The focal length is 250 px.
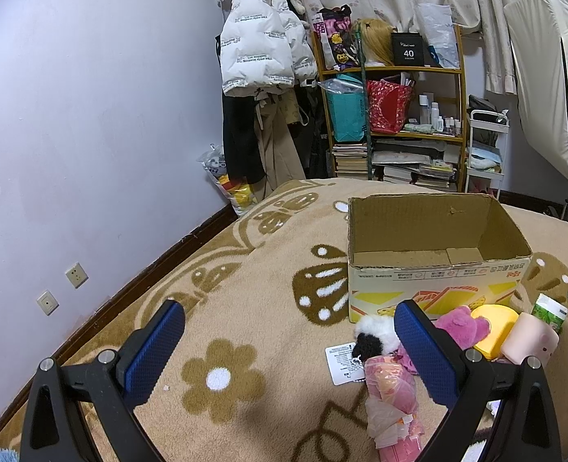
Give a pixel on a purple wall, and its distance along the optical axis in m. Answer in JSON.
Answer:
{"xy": [89, 147], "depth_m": 0.776}

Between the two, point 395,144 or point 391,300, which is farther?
point 395,144

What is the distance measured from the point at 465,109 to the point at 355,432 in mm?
1183

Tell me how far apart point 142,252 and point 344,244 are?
3.398 feet

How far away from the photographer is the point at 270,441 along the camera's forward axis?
19.5 centimetres

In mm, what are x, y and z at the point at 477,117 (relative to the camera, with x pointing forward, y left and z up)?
(748, -820, 486)

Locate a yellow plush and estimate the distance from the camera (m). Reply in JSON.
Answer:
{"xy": [492, 330], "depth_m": 0.202}

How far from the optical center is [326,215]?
1.706ft

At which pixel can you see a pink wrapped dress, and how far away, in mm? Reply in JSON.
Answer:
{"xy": [393, 412], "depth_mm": 181}

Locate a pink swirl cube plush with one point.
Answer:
(531, 340)

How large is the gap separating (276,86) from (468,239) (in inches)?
36.07

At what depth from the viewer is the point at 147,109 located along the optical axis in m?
0.942

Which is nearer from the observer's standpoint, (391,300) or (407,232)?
(391,300)

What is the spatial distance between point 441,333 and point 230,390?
0.267m

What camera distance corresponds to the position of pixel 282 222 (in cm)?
56.7

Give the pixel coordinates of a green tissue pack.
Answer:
[549,312]

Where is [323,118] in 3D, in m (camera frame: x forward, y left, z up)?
(1.229, -0.206, 0.598)

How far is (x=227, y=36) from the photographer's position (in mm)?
773

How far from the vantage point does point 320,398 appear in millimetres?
232

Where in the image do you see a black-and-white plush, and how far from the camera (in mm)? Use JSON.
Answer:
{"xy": [374, 332], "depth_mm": 247}

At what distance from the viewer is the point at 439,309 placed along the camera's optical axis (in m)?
0.260

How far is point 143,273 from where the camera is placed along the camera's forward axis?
1087mm

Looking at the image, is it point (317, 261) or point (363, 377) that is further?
point (317, 261)
